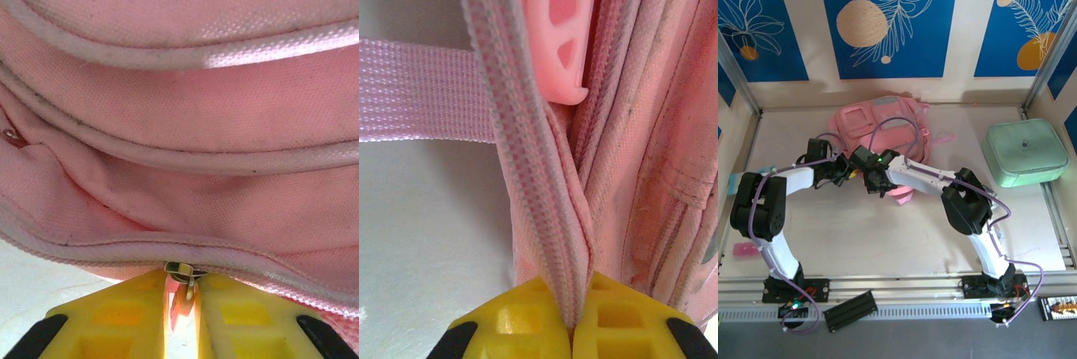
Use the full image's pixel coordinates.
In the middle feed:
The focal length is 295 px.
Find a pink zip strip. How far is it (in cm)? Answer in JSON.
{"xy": [530, 163], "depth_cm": 7.0}
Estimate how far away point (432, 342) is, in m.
0.12
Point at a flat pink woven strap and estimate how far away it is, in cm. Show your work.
Location: (402, 90)
Edge pixels: (411, 43), (411, 139)
Apparent span = 139 - 43 = 96 px
Actual span ≈ 2.7 cm
Depth = focal length * actual span / apparent span = 295 * 2.7 / 96 = 8.3 cm
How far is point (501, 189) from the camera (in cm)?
12.2
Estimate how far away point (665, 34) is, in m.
0.10
